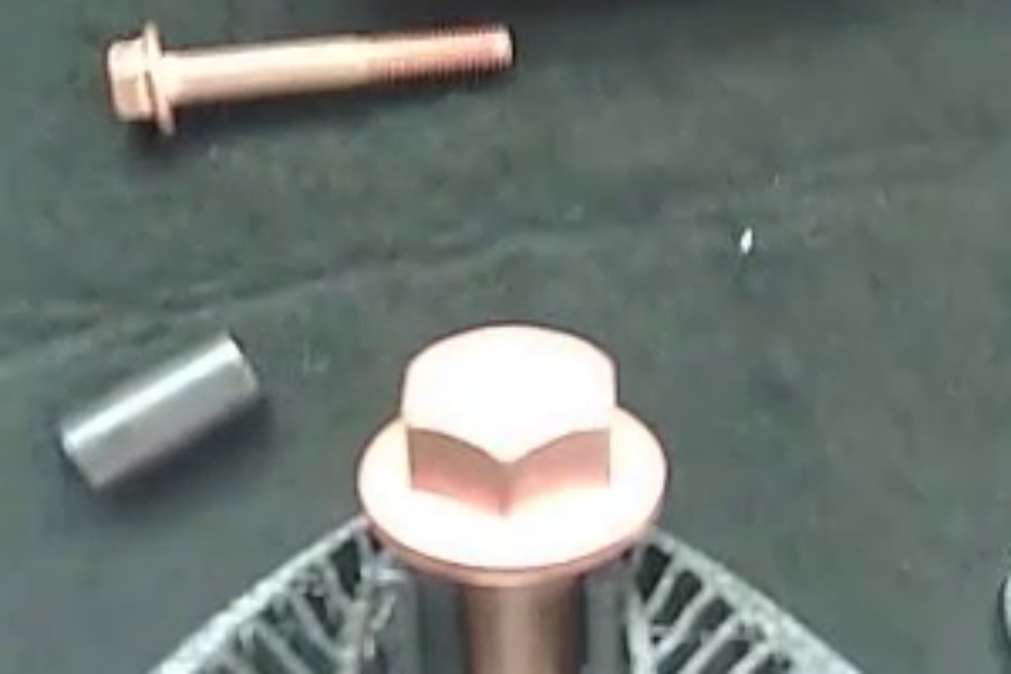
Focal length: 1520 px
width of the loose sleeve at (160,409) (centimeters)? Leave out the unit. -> 1.5
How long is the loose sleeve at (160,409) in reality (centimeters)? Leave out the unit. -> 3.5
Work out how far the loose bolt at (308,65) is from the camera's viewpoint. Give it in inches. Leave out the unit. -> 11.4
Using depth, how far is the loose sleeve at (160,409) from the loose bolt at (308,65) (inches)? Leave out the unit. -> 2.8
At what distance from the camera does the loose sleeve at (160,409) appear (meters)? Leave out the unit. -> 0.272
